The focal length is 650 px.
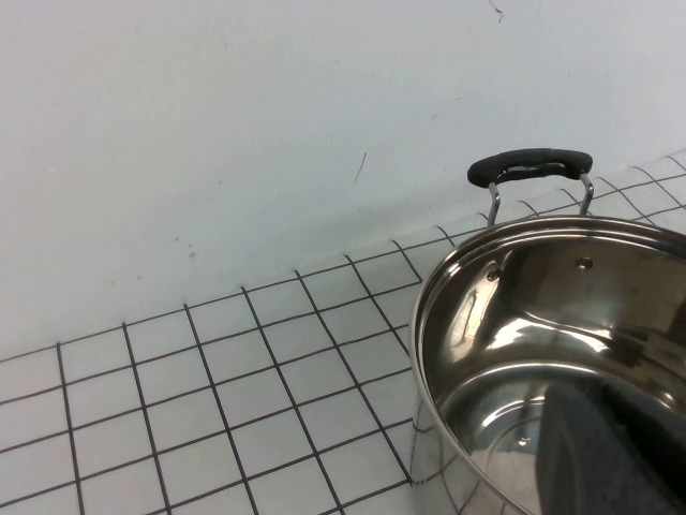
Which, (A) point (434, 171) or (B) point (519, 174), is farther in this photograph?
(A) point (434, 171)

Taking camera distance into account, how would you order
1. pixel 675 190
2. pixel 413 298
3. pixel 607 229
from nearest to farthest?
pixel 607 229 < pixel 413 298 < pixel 675 190

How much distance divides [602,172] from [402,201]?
255mm

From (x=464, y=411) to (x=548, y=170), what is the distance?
0.177 m

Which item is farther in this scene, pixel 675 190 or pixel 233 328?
pixel 675 190

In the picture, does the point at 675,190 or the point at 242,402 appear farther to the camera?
the point at 675,190

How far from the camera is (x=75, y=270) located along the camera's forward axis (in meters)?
0.496

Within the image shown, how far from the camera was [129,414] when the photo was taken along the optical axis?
473mm

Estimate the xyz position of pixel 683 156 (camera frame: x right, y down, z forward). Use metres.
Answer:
(0.409, -0.130, 0.776)

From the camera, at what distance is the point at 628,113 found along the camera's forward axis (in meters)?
0.666

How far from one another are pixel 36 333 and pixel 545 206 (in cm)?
50.4

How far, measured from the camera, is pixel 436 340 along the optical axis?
1.320 ft

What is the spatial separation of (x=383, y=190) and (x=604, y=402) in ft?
1.641

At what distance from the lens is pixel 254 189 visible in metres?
0.527

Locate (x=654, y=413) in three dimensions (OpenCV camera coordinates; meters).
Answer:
(0.047, 0.022, 0.097)

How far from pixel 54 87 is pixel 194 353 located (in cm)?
22.3

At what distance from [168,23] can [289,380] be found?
267 mm

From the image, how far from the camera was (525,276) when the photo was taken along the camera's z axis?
0.445m

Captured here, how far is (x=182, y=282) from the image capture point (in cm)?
55.3

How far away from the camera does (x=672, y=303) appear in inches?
16.66

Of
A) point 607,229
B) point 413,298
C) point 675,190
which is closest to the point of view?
point 607,229

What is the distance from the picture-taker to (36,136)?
1.380 feet

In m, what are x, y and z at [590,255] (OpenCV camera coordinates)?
(0.167, -0.006, 0.433)
